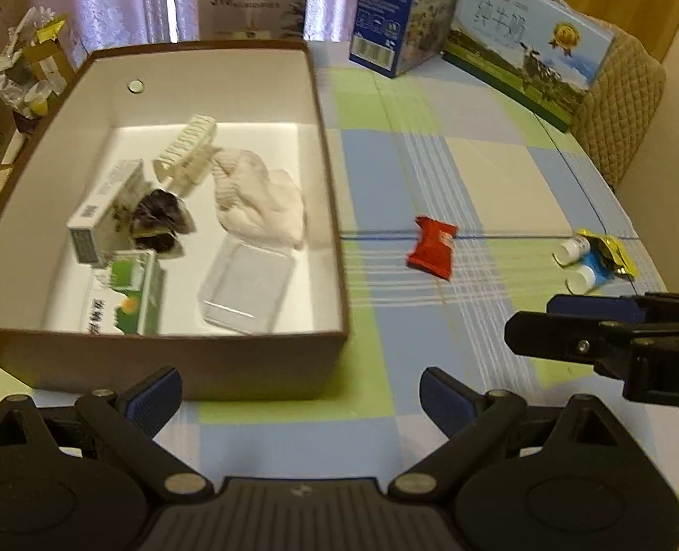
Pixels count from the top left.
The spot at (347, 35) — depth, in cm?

131 cm

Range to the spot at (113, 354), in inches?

7 in

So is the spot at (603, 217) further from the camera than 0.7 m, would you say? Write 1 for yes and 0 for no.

0

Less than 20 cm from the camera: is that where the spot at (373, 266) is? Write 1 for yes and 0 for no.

0

